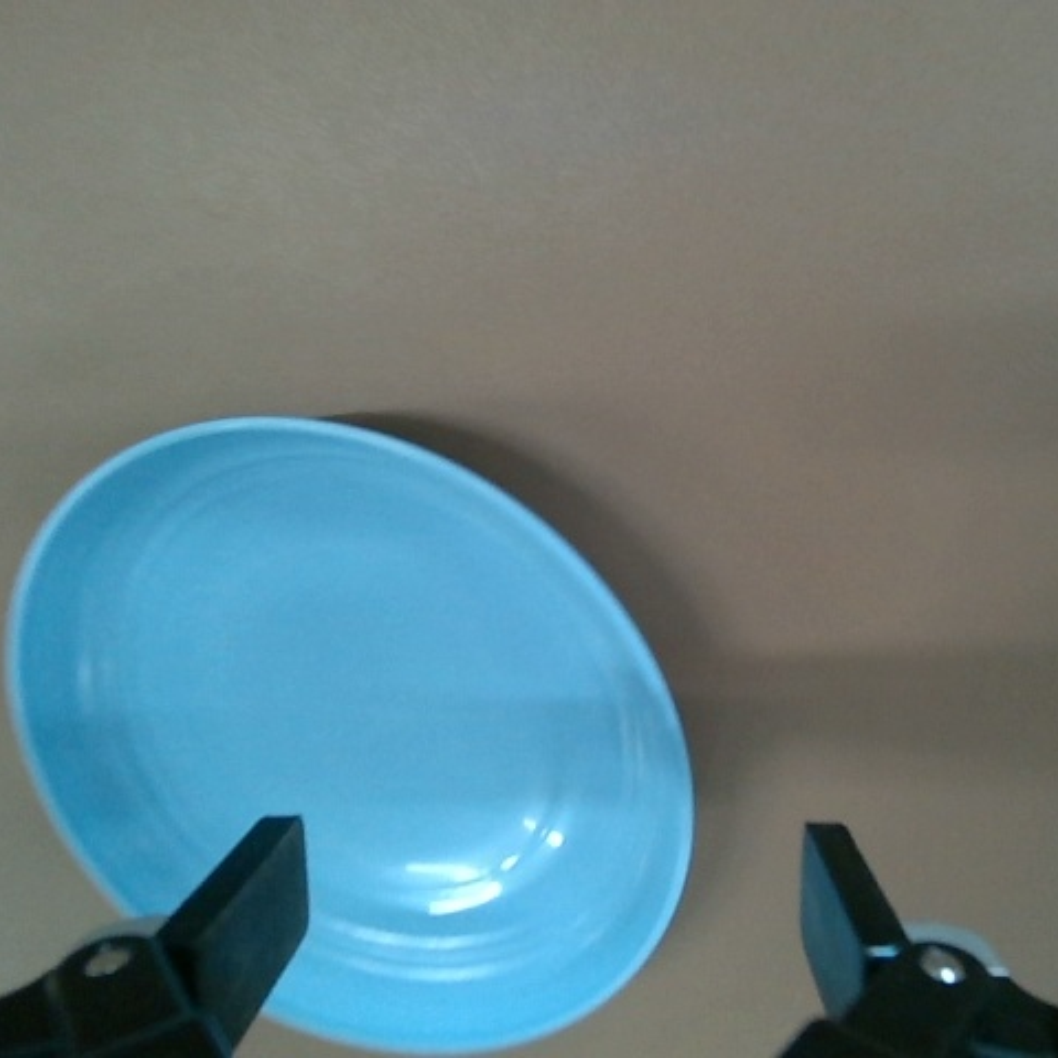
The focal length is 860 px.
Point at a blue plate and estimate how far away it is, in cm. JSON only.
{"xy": [276, 616], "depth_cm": 24.6}
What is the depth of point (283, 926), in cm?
14.0
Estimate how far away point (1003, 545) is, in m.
0.202
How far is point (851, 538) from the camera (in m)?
0.208
